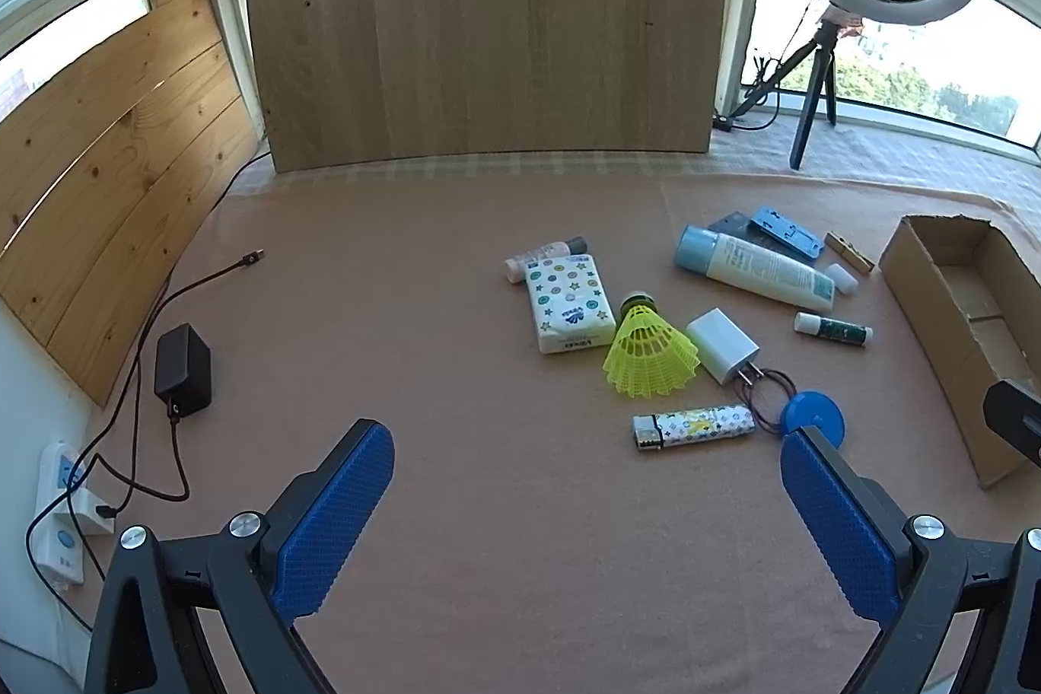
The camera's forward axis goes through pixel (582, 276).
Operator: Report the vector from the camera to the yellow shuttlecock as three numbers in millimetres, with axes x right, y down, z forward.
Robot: 40, 45, 300
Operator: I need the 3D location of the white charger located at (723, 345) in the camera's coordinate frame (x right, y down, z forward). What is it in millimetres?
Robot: 94, 42, 319
